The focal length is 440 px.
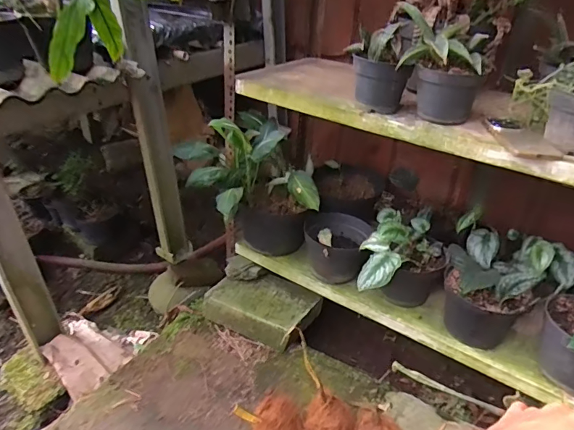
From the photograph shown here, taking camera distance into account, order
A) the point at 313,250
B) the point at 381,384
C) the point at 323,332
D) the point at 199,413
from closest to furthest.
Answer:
the point at 199,413 < the point at 381,384 < the point at 313,250 < the point at 323,332

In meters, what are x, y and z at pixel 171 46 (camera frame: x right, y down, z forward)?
(-0.306, -0.446, 1.154)

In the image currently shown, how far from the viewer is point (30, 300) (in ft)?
3.254

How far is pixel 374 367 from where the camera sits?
1238 millimetres

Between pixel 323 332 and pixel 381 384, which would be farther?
pixel 323 332

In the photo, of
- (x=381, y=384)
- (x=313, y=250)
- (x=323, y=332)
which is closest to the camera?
(x=381, y=384)

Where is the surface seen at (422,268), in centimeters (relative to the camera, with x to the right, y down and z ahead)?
(31.4, 12.3, 100.7)

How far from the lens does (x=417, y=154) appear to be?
140.4 cm

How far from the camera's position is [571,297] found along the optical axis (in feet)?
3.017

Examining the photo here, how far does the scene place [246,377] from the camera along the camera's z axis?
1.033 meters

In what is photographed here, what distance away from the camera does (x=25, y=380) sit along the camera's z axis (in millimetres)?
1007

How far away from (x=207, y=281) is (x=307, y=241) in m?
0.356

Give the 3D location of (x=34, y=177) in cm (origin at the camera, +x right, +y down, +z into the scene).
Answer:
(-111.1, -16.4, 191.7)

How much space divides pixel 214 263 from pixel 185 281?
15.3cm

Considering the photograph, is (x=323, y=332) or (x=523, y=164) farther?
(x=323, y=332)

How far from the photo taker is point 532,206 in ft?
3.785

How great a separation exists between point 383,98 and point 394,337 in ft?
2.340

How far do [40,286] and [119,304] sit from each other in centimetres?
37.2

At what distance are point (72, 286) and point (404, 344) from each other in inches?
40.21

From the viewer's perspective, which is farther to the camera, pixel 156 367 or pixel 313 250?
pixel 313 250

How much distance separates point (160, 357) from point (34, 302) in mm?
315

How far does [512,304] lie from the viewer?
89.2cm

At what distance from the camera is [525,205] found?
1159 mm
